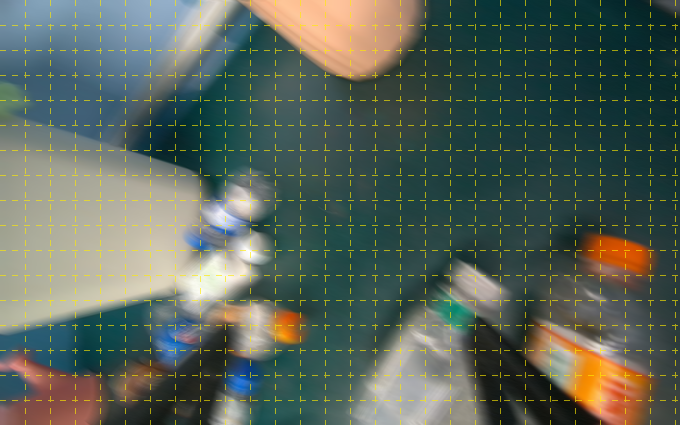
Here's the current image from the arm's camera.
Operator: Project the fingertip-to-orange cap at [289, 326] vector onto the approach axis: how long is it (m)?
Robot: 0.118 m
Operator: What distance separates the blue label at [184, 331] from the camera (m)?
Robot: 0.346 m
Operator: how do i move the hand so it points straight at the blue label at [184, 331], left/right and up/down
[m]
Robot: left by 0.227 m, down by 0.234 m
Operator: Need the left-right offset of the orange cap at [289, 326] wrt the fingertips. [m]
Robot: left by 0.059 m
